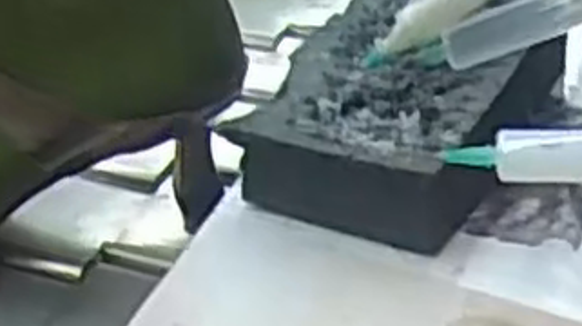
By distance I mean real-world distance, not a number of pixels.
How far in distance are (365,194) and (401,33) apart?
0.07 metres

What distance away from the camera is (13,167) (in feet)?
1.62

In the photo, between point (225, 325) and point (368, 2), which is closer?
point (225, 325)

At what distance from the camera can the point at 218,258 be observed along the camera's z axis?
1.394 feet

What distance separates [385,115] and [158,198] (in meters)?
0.15

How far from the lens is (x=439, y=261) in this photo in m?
0.41

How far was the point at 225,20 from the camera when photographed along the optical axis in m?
0.49

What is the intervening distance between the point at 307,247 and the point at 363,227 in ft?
0.07

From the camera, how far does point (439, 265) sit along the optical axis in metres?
0.41

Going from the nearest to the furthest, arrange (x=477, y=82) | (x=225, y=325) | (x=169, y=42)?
(x=225, y=325), (x=477, y=82), (x=169, y=42)

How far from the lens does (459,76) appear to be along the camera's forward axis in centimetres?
44.4

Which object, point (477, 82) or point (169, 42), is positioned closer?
point (477, 82)

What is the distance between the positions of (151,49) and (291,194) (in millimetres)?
92

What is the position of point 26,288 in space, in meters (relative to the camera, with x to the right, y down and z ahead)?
(-0.109, 0.052, 0.513)

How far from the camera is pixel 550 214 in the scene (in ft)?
1.41

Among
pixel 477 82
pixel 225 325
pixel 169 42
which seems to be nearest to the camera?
pixel 225 325

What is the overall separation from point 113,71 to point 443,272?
0.521ft

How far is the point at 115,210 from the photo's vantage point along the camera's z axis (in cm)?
54.8

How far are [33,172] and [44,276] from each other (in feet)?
0.16

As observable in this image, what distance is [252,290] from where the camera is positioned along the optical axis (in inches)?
16.17

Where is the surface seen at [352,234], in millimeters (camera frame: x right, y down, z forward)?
(21, 24, 428)

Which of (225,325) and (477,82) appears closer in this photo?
(225,325)

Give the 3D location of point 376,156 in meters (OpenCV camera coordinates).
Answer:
(0.028, -0.002, 0.416)
